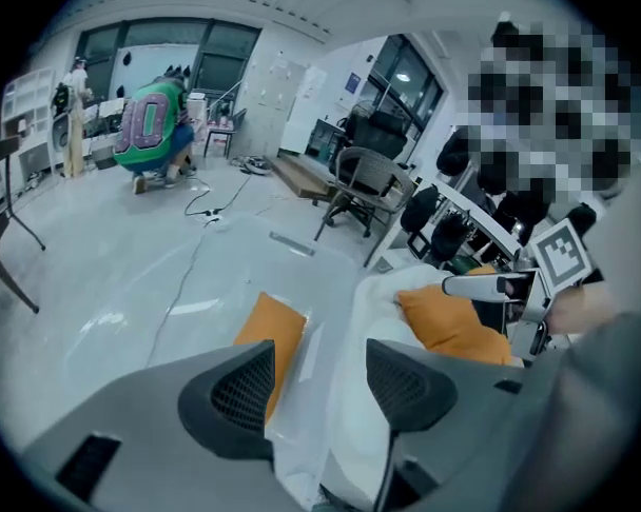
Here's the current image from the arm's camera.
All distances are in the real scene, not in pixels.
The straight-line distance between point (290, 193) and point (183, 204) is 1.045 metres.
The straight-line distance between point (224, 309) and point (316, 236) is 0.682 metres.
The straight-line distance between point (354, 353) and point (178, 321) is 0.567 metres.
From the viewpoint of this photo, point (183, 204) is 0.887 metres away.
